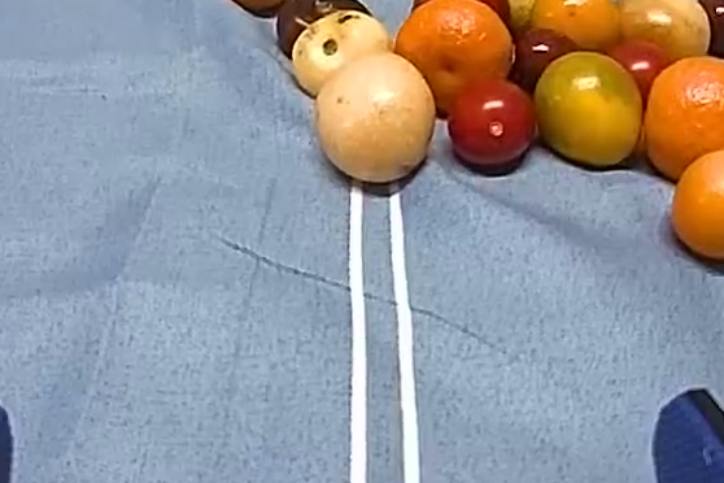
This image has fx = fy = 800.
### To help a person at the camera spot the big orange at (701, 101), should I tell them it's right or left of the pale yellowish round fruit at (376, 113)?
right

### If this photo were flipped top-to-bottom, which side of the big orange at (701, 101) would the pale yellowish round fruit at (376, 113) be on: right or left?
left

